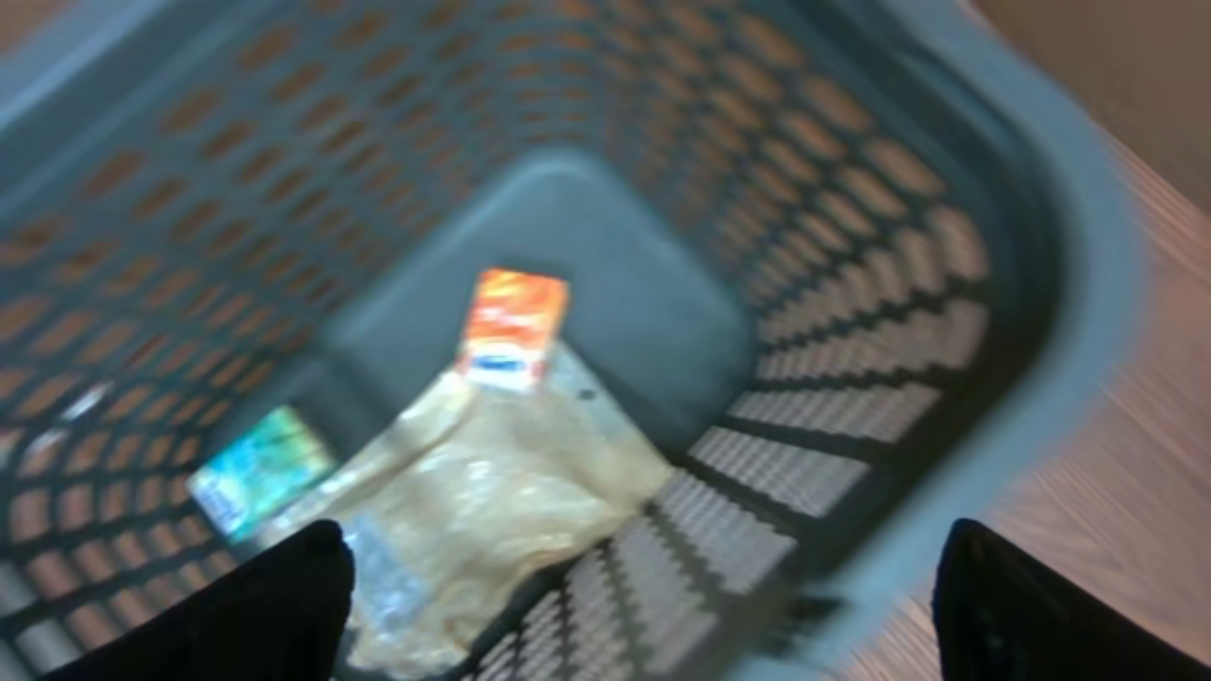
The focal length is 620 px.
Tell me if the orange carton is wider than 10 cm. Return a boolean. false
